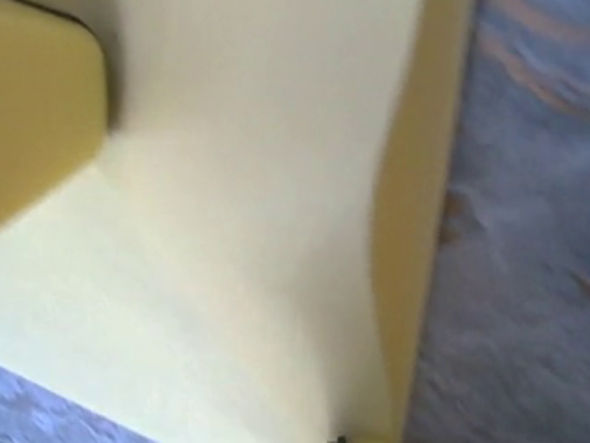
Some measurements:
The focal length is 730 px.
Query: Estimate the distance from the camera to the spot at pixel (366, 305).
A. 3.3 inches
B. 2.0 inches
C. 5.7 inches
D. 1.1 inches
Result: A
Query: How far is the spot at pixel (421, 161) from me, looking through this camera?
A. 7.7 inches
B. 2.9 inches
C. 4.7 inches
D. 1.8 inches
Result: B
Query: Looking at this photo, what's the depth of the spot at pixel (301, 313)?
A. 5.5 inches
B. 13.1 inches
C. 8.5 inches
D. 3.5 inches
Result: D
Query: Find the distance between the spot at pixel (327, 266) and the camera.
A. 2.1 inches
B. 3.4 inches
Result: B
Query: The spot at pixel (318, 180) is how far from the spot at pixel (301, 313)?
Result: 0.7 inches
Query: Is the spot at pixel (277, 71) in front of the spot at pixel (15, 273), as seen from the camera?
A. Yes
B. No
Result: A
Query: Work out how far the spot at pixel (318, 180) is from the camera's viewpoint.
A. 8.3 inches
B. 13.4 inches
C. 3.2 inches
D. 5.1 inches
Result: C
